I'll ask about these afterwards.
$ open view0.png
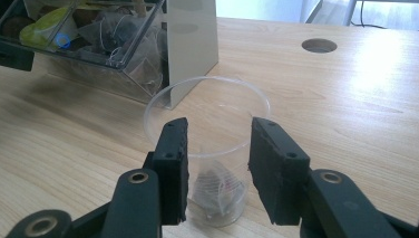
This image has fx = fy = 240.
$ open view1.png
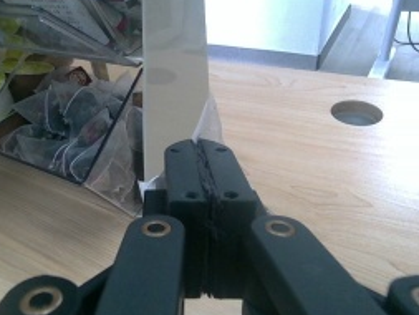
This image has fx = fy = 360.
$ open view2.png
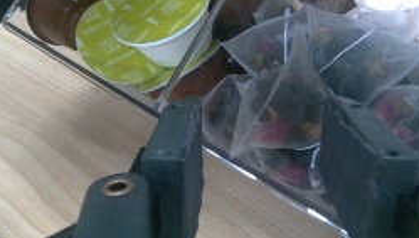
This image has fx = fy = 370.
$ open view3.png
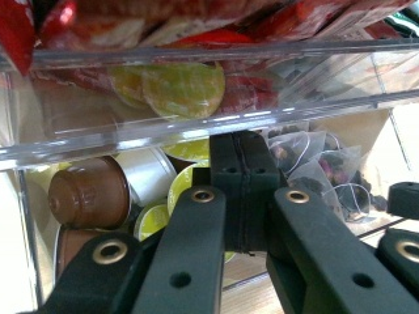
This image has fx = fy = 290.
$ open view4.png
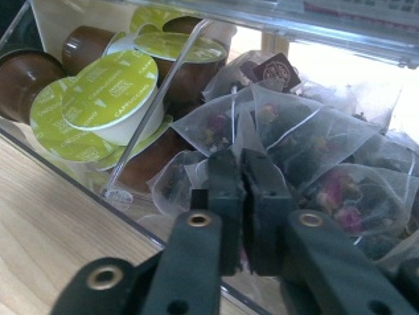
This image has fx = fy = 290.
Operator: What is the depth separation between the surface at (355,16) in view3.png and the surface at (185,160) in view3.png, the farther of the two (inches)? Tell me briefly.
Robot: 4.7 inches.
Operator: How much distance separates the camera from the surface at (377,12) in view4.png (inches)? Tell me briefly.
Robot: 2.9 inches.
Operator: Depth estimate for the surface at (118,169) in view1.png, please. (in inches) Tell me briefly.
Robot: 10.0 inches.
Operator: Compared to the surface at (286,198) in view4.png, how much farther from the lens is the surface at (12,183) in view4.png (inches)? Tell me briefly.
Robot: By about 6.2 inches.
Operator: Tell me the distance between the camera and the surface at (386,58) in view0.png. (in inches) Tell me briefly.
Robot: About 13.2 inches.
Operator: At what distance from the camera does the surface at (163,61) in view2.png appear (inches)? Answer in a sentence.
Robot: I'd say 6.9 inches.
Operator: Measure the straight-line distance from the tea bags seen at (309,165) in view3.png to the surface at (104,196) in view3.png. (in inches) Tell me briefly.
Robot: Estimated: 5.9 inches.
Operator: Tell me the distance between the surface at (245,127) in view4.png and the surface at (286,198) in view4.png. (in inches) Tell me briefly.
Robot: Roughly 2.5 inches in a straight line.
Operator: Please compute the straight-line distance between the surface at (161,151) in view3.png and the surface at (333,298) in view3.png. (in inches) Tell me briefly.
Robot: 5.8 inches
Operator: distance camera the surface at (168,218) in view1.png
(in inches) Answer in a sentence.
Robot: The camera is 3.0 inches from the surface at (168,218) in view1.png.
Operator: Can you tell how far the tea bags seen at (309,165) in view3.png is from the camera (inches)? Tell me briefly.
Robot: Somewhere near 8.6 inches.
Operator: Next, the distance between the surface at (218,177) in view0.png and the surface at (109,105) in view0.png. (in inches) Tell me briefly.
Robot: roughly 9.3 inches
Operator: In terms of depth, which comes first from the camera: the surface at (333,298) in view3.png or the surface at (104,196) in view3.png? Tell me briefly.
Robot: Looks like the surface at (333,298) in view3.png.
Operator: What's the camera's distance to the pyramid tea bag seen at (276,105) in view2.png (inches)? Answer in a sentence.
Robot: It's roughly 6.2 inches from the lens.
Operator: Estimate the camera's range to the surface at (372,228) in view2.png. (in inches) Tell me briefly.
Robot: About 2.9 inches.
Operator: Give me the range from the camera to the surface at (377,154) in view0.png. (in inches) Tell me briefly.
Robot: 8.6 inches.
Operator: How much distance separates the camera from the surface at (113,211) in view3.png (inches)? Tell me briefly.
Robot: Around 6.8 inches.
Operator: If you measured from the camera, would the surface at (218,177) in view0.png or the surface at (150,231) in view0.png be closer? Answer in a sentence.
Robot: The surface at (150,231) in view0.png is closest.
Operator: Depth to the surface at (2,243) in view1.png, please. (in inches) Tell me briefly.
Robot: 11.0 inches, roughly.
